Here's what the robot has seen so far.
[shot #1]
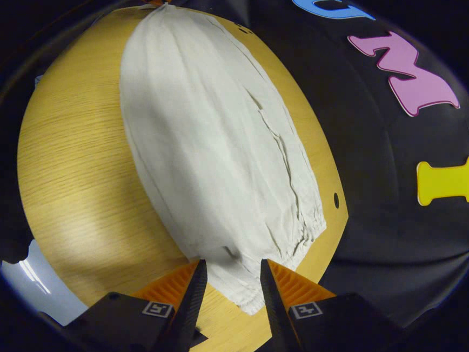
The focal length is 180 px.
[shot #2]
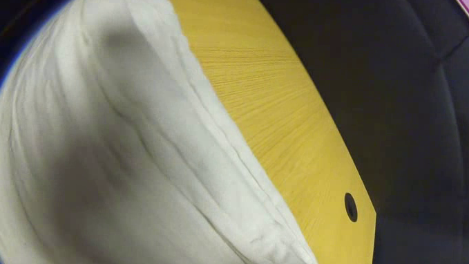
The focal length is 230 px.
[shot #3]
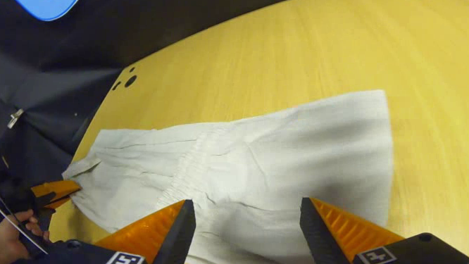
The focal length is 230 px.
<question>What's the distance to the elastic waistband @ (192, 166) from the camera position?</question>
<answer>31.6 centimeters</answer>
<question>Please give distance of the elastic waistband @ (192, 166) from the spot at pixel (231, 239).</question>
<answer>13.4 centimeters</answer>
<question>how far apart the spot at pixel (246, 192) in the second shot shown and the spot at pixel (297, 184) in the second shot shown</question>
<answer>10.0 centimeters</answer>
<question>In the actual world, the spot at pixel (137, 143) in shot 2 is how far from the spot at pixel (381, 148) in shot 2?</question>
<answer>42.3 centimeters</answer>
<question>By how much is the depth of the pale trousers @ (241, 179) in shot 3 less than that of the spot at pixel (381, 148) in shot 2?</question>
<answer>9.9 centimeters</answer>
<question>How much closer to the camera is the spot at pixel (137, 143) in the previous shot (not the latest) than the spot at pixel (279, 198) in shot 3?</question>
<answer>11.0 centimeters</answer>
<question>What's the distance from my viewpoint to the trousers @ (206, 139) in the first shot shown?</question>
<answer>18.4 centimeters</answer>
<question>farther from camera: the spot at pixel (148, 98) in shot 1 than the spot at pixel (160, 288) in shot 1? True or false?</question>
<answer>True</answer>
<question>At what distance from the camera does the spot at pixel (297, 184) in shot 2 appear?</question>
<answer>22.5 centimeters</answer>
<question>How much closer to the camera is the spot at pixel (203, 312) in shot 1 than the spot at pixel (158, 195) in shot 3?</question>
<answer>19.6 centimeters</answer>
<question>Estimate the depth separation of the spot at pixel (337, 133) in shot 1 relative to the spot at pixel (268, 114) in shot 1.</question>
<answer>29.1 centimeters</answer>
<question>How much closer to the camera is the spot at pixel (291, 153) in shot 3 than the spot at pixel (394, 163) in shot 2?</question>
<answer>9.5 centimeters</answer>
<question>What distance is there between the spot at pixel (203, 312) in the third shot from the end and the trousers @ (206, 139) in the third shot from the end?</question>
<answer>21.6 centimeters</answer>
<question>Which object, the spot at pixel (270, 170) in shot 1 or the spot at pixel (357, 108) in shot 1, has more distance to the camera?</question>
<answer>The spot at pixel (357, 108) in shot 1</answer>
